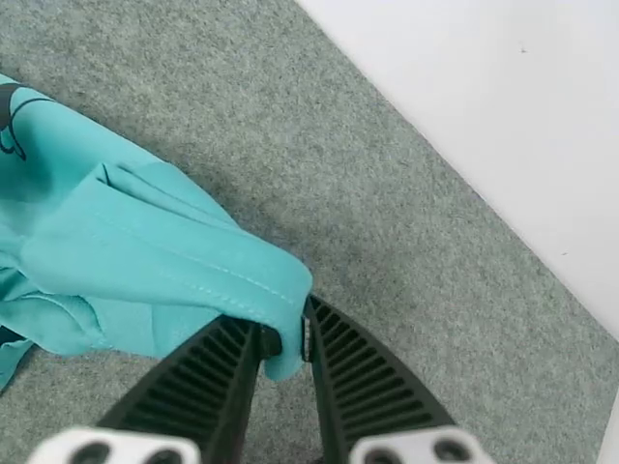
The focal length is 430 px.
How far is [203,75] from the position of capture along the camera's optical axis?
34.6 cm

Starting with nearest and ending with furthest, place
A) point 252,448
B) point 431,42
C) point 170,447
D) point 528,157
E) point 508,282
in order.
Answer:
point 170,447, point 252,448, point 431,42, point 528,157, point 508,282

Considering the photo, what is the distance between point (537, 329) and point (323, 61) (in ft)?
1.19

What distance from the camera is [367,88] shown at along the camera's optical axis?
420 millimetres

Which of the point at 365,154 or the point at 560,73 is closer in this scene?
the point at 560,73

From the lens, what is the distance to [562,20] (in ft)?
1.00

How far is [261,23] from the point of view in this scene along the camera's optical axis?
0.38 metres

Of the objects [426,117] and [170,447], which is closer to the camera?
[170,447]

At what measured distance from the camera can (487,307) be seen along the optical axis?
1.481 ft

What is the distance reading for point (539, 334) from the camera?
481 millimetres

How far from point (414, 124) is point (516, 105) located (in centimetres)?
10.1

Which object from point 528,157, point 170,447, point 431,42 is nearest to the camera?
point 170,447

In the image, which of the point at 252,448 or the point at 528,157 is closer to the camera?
the point at 252,448

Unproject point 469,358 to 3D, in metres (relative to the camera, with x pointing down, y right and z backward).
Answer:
(0.124, 0.149, -0.431)

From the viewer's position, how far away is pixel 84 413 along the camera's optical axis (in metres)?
0.28

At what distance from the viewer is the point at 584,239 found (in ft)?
1.47

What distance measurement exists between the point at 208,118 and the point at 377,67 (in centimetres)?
17.3

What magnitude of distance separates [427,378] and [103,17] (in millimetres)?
399

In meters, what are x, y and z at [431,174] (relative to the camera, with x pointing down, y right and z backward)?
(-0.059, 0.114, -0.441)

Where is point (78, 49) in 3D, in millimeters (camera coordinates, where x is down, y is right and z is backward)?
(-128, -168, -306)

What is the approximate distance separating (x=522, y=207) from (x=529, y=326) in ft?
0.43

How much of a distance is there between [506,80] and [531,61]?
26 millimetres

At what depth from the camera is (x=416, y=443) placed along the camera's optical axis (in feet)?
0.24
